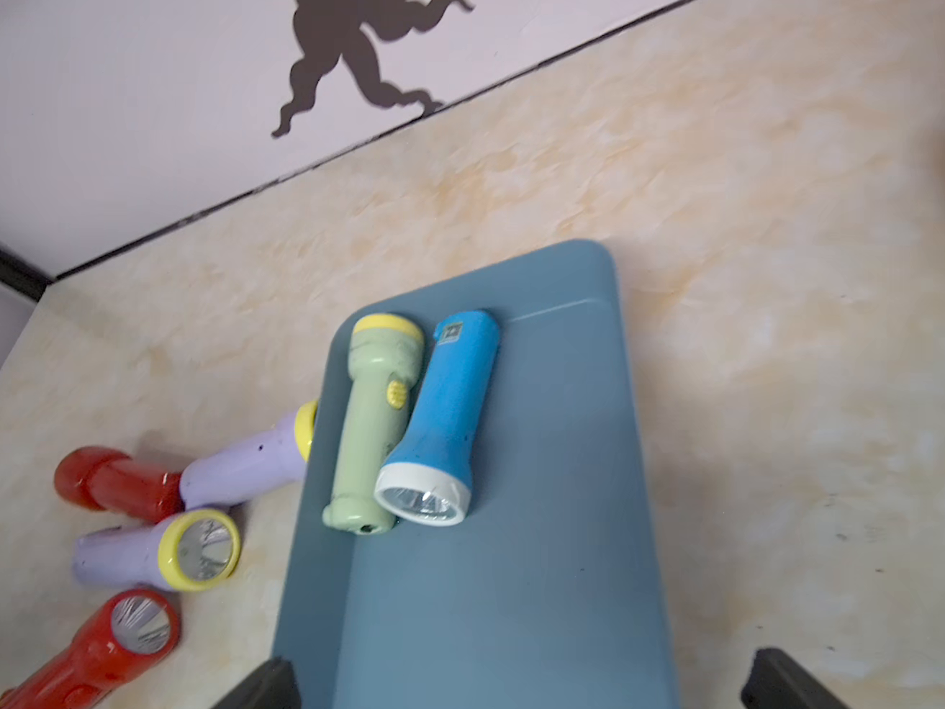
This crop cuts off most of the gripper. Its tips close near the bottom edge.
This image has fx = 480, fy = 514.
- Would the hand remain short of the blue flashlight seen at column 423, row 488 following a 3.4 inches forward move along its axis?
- yes
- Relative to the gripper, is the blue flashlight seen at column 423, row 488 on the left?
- yes
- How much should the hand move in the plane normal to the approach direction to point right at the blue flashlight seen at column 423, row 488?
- 2.0 inches left, 2.0 inches down
